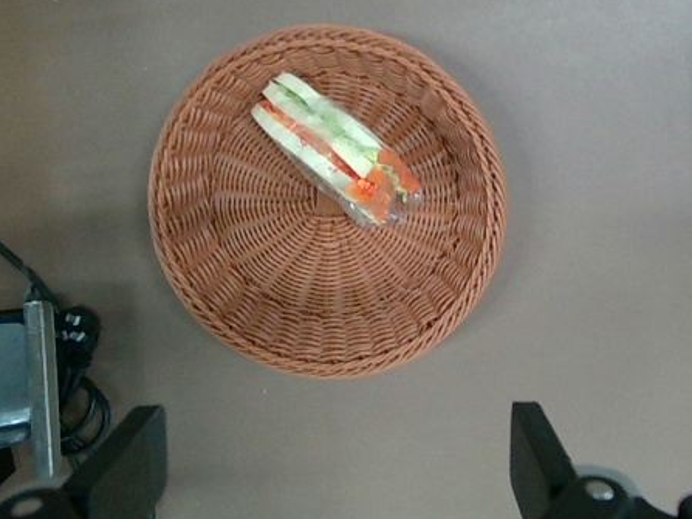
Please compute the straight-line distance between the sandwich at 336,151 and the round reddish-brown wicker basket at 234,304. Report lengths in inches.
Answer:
6.8 inches
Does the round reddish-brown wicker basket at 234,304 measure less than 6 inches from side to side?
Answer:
nope
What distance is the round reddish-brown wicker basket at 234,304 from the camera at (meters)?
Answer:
0.512 meters
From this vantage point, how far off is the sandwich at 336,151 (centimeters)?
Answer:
44.7 centimeters
